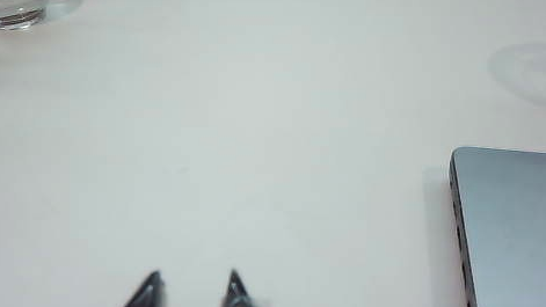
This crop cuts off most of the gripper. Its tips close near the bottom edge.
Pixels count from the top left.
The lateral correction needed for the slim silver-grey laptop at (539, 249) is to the right.
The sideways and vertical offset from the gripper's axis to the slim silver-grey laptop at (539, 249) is 5.5 inches to the right and 4.0 inches down.
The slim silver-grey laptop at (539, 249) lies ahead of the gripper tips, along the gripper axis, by 4.3 inches.
